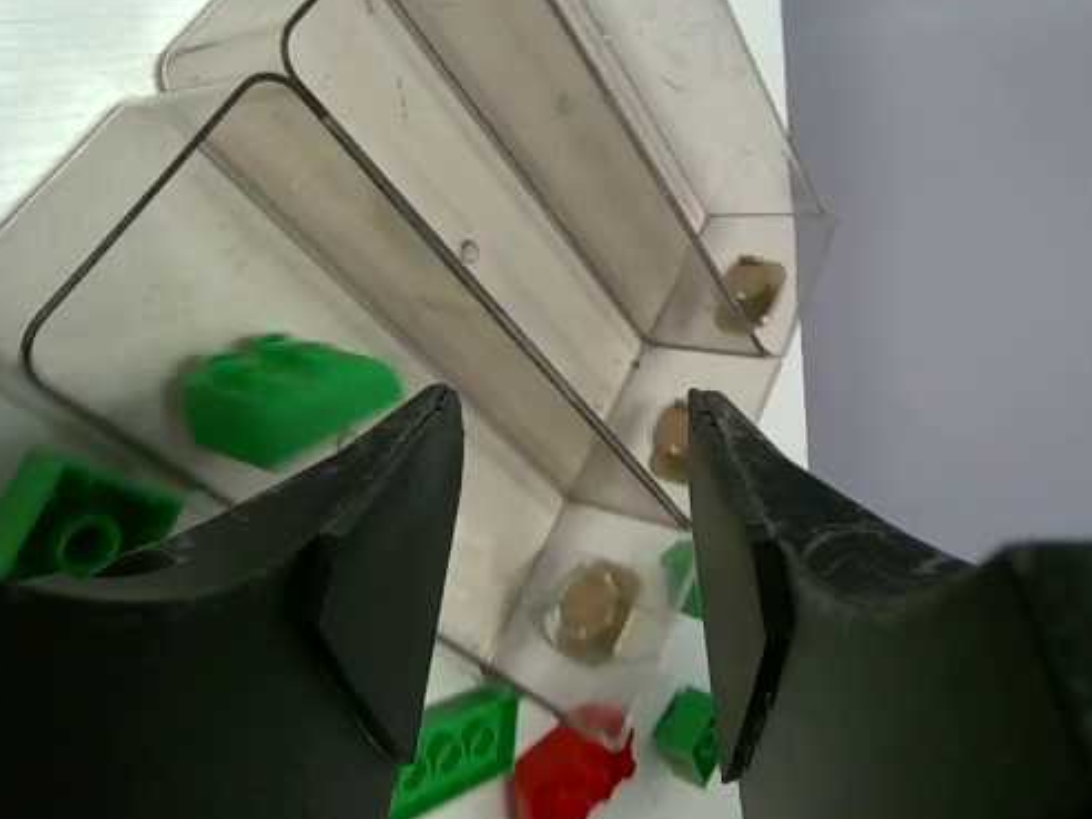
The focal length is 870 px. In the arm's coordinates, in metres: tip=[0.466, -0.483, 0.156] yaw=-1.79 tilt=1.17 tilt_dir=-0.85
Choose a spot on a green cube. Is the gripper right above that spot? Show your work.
Green cube: at (689, 744)
Spot straight below the gripper: (185, 360)
Offset right in the image ≈ 0.233 m
Offset up in the image ≈ -0.204 m
Image right, in the arm's axes = (cos(yaw), sin(yaw)) = (cos(-1.79), sin(-1.79)) = (-0.217, -0.976)
Image up, in the arm's axes = (-sin(yaw), cos(yaw)) = (0.976, -0.217)
Move = offset right * image right + offset up * image up = 0.233 * (-0.217, -0.976) + (-0.204) * (0.976, -0.217) = (-0.250, -0.183) m
New position = tip + move = (0.466, -0.483) + (-0.250, -0.183) = (0.216, -0.666) m
Length of the move = sqrt((-0.250)^2 + (-0.183)^2) = 0.310 m
Lined up (within 0.02 m)? 0.310 >= 0.02, so no
